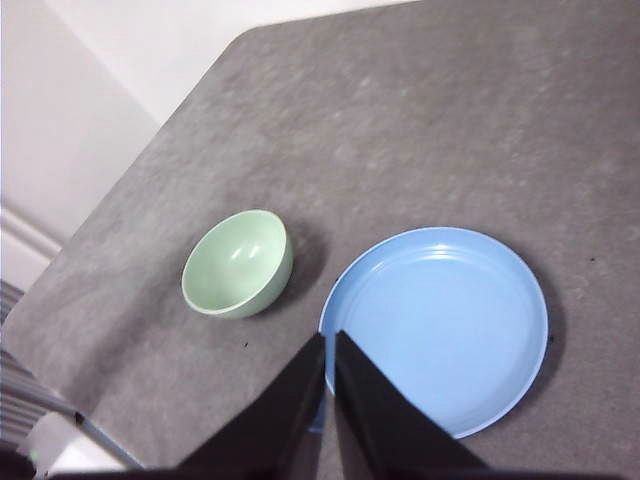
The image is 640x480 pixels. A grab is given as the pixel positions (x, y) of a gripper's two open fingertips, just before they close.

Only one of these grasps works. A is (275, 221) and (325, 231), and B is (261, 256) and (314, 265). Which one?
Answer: B

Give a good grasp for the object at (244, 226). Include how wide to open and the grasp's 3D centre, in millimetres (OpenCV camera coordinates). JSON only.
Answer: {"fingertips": [[200, 331], [223, 294]], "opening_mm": 47, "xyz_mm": [-130, 83, 509]}

